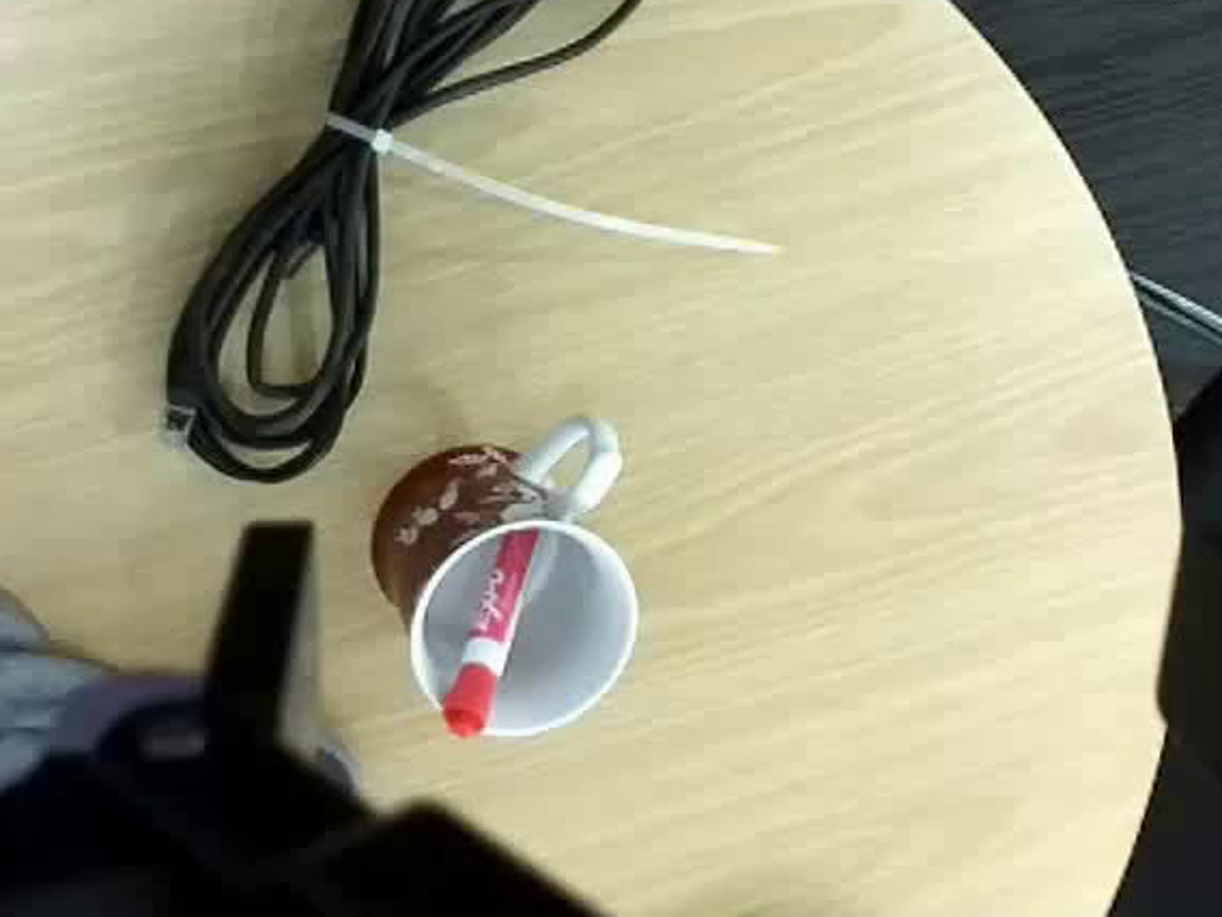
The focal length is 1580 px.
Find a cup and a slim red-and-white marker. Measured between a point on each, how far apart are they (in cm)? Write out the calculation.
Cup: at (480, 494), depth: about 64.1 cm
Slim red-and-white marker: at (480, 666), depth: about 60.9 cm
Difference across the image: about 6.5 cm
Depth difference = 64.1 - 60.9 = 3.2 cm
Total distance = sqrt(difference across the image^2 + depth difference^2) = sqrt(6.5^2 + 3.2^2) = 7.2 cm
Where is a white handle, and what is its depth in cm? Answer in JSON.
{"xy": [586, 429], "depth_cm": 62.6}
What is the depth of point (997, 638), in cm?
79.1
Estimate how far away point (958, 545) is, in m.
0.767
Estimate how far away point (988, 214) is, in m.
0.711
